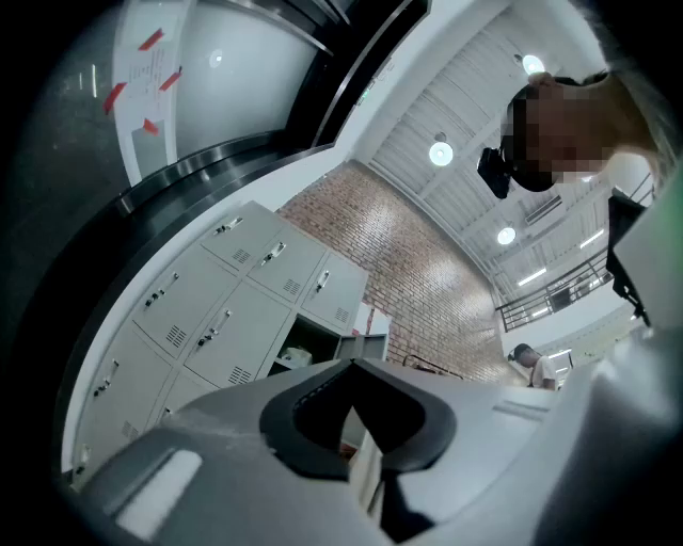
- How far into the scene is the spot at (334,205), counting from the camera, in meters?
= 1.99
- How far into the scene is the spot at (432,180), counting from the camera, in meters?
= 3.43
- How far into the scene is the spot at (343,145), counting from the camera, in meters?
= 2.23
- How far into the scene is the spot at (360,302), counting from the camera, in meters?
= 0.91
